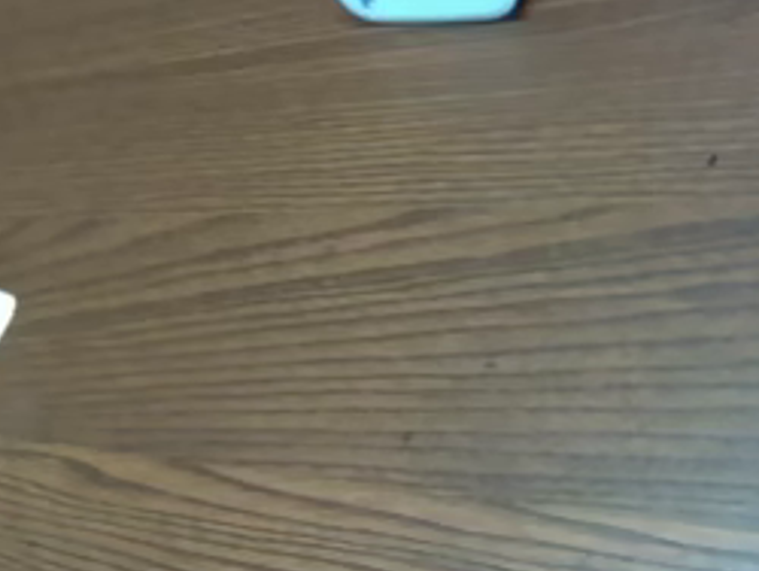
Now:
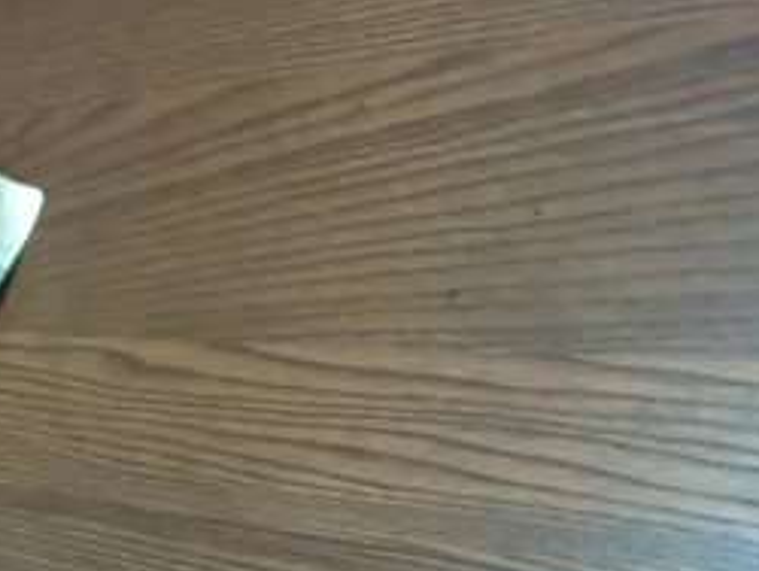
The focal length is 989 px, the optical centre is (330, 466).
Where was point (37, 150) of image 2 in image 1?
[14, 258]
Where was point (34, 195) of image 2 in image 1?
[8, 301]
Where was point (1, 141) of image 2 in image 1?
out of view
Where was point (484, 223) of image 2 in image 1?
[441, 370]
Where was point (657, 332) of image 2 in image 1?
[597, 488]
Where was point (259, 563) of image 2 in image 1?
out of view
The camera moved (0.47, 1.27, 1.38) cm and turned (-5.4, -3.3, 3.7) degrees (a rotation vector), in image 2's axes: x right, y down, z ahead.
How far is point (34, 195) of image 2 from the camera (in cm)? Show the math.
In image 1: (8, 301)
Lens distortion: small
Without the rotation = (8, 301) rotated by (5.4, 3.3, -3.7) degrees = (51, 227)
Parallax in y = 227 - 195 = 32 px
Pixels from centre = 227 - 466 = -239 px
Depth = (focal length * move down - pixels from centre * move ahead) / parallax = (989 * 1.27 - (-239) * 1.38) / 32 = (1256.03 - (-329.82)) / 32 = 1585.85 / 32 = 49.6 cm
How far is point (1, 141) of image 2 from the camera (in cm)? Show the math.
In image 1: out of view, so can't triangulate
Estimated depth ≈ 51.8 cm
